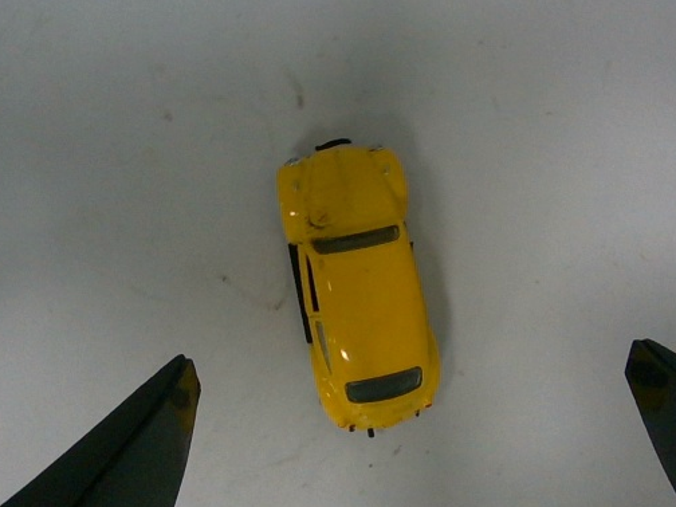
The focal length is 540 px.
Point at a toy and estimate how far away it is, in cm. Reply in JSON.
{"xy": [357, 302], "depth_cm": 16.7}
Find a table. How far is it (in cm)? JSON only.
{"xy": [78, 113], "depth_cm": 20.0}
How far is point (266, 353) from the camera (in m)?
0.199
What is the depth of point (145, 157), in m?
0.201
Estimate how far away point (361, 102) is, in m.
0.219
